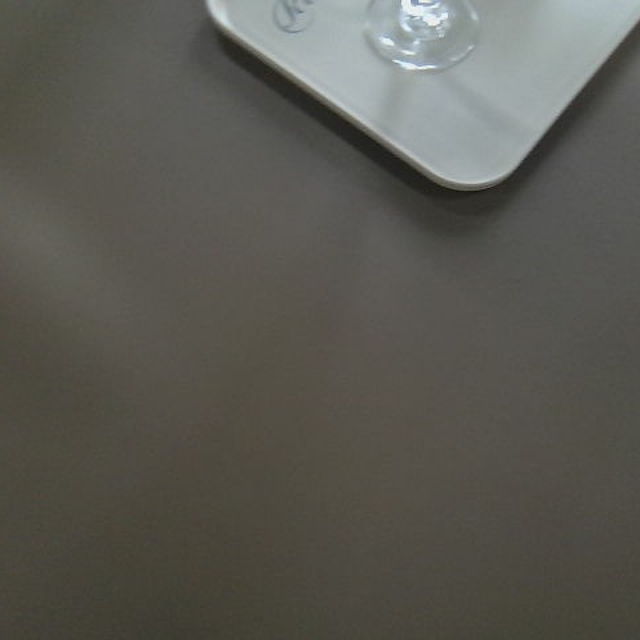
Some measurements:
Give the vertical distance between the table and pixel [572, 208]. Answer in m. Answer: 0.000 metres
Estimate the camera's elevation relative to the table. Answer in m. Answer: 0.306 metres
